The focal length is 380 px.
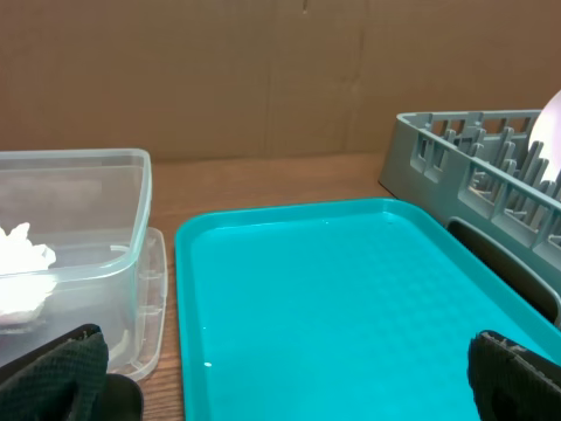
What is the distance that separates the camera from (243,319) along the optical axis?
1.064 feet

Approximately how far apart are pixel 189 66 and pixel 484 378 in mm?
541

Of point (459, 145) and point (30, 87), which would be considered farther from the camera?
point (459, 145)

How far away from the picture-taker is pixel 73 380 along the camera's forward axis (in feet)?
0.27

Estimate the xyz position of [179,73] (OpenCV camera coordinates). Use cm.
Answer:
(-14.3, -19.4, 53.9)

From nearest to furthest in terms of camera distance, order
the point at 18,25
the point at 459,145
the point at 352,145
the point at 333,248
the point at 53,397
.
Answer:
the point at 53,397, the point at 333,248, the point at 18,25, the point at 459,145, the point at 352,145

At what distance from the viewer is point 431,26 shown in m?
0.59

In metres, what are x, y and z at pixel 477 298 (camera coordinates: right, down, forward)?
(0.189, 0.085, 0.358)

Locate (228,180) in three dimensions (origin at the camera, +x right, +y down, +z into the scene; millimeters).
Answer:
(-75, -43, 553)

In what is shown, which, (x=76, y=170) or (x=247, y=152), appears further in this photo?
(x=247, y=152)

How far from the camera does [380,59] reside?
600mm

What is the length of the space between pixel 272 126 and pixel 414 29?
0.27 metres

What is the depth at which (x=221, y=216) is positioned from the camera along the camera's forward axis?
440mm

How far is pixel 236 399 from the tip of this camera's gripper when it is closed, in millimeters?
194

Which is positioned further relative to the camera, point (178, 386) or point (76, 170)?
point (76, 170)

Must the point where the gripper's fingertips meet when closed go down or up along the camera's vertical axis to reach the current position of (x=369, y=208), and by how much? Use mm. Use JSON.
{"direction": "up", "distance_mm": 36}

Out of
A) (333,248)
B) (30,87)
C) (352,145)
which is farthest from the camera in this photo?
(352,145)

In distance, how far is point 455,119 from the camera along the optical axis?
570mm

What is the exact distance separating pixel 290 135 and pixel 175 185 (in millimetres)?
206

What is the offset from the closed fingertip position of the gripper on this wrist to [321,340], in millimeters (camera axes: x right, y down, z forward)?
(32, 72, 212)

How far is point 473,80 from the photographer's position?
0.66m

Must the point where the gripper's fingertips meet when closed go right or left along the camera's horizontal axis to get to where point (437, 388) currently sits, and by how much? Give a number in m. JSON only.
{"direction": "right", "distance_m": 0.114}

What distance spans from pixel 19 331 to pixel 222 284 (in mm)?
168

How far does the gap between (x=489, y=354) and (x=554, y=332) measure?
29.7 centimetres

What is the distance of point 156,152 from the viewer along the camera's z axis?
589mm

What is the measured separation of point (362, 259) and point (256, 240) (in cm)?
11.8

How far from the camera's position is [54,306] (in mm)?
222
